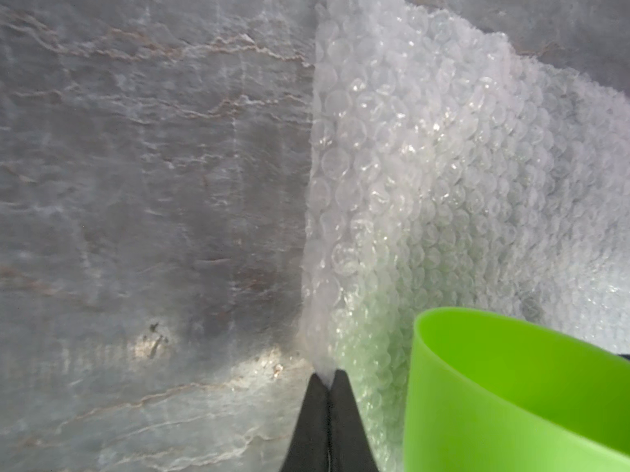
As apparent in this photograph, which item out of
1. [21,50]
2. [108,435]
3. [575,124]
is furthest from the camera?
[575,124]

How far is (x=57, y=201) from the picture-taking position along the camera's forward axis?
91mm

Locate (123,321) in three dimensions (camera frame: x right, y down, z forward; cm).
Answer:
(-6.9, 2.9, 10.2)

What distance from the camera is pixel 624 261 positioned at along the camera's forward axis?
0.147m

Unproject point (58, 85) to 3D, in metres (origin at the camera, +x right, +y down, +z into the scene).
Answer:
(-0.079, -0.044, 0.086)

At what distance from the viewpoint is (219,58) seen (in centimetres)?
9.7

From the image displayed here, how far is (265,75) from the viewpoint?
102 millimetres

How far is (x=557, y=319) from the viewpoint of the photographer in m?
0.140

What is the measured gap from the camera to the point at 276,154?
0.352 feet

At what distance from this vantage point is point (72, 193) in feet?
0.300

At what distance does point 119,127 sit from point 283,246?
0.068 metres

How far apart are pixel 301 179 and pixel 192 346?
75mm

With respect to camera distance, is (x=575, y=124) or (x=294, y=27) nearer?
(x=294, y=27)

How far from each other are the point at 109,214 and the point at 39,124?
0.101 ft

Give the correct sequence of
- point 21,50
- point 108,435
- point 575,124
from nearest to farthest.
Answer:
point 21,50 < point 108,435 < point 575,124

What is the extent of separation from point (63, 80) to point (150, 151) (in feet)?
0.096

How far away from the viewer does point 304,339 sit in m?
0.122

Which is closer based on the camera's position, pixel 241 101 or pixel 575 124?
pixel 241 101

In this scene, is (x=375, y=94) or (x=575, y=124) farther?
(x=575, y=124)

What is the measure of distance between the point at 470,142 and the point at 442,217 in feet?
0.100

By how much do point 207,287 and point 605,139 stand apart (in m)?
0.210

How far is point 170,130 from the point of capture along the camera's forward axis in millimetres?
97

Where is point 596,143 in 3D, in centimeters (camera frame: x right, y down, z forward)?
(14.7, -4.5, 13.9)
